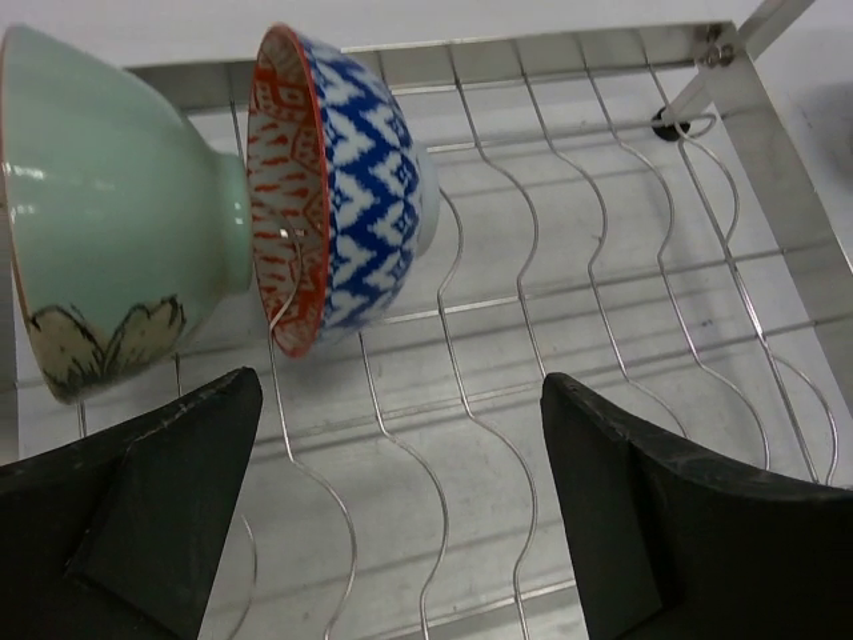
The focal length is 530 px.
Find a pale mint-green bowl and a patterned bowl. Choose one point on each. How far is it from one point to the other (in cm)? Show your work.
Pale mint-green bowl: at (125, 210), depth ≈ 14.0 cm
Patterned bowl: at (341, 180), depth ≈ 14.3 cm
Offset across the image ≈ 5.9 cm
Depth offset = 14.3 - 14.0 = 0.3 cm
Total distance = √(offset across the image² + depth offset²) = √(5.9² + 0.3²) = 5.9 cm
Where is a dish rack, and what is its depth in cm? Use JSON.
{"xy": [673, 274], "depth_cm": 31.1}
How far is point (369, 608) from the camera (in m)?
0.24
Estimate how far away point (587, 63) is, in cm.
27.9
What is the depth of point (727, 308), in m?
0.31
